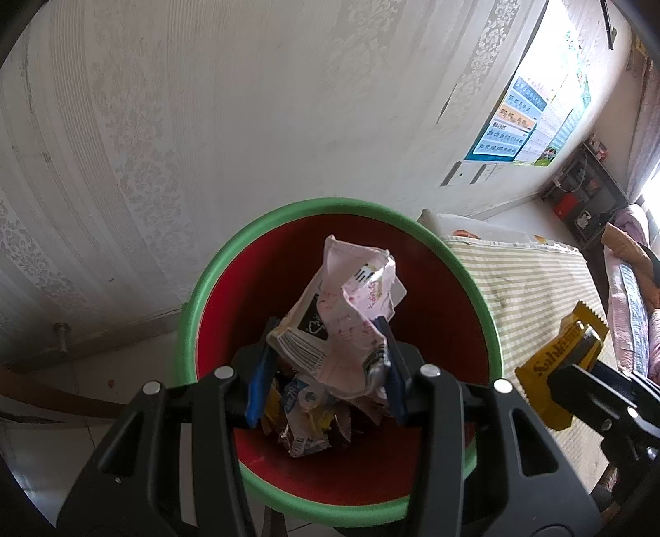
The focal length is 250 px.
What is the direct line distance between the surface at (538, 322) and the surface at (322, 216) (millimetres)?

Around 303 millimetres.

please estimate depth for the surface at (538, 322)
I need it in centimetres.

Somewhere near 23.8 centimetres.

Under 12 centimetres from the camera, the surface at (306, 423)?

no

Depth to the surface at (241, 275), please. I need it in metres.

That's 0.201 metres.

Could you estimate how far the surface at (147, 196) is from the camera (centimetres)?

Roughly 25.5 centimetres.

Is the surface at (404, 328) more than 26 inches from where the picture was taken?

no

